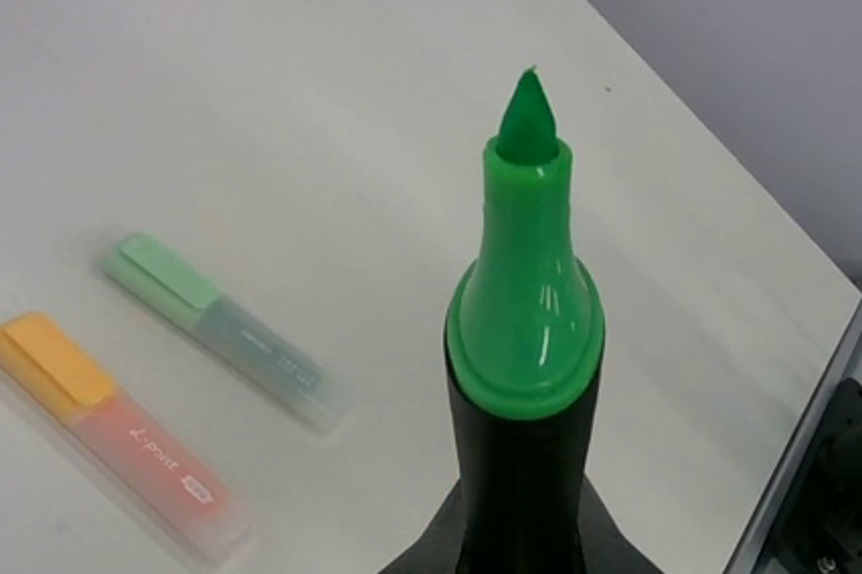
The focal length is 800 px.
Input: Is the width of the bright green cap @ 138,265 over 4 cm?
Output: no
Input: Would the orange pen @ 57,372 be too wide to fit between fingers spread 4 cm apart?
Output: no
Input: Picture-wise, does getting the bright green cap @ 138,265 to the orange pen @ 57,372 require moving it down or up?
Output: down
